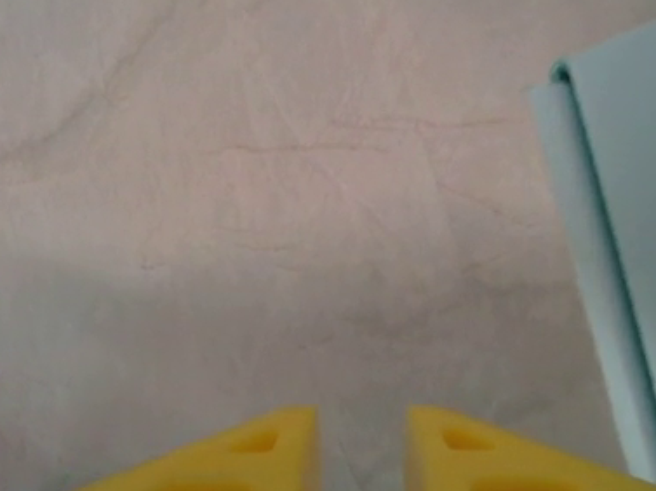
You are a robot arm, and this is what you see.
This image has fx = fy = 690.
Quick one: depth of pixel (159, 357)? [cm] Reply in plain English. Measured from the camera, pixel (159, 357) is 25.9 cm away.
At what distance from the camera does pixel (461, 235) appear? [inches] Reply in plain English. From the viewpoint of this photo, pixel (461, 235) is 6.8 in away.
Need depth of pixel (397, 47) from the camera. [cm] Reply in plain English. Looking through the camera, pixel (397, 47) is about 18.0 cm away.
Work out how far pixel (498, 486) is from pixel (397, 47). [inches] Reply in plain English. The Euclidean distance from pixel (498, 486) to pixel (397, 47) measures 5.3 in.
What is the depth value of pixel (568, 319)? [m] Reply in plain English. The range from the camera to pixel (568, 319) is 0.157 m.
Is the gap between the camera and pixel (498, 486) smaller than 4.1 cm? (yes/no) no
